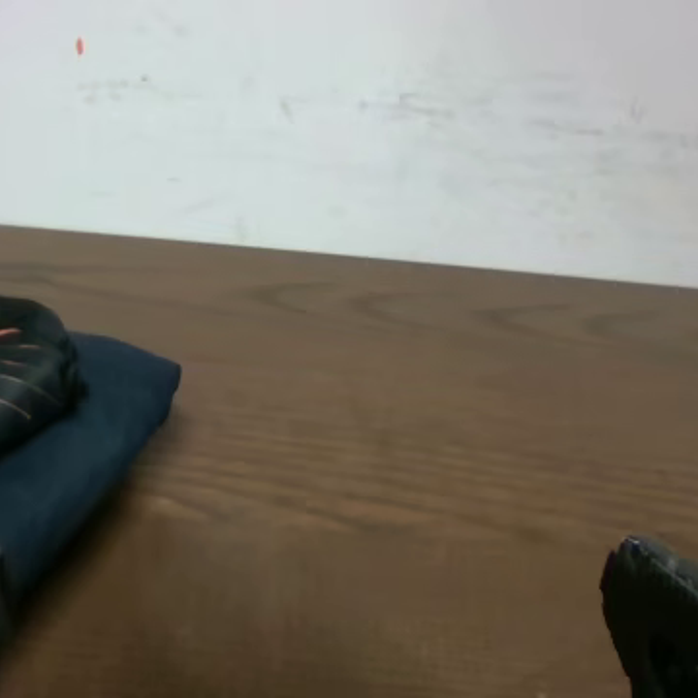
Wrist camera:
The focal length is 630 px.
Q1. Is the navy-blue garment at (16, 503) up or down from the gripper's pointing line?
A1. down

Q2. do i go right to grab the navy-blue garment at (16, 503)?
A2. no

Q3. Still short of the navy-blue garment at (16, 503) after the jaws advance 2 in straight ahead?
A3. yes

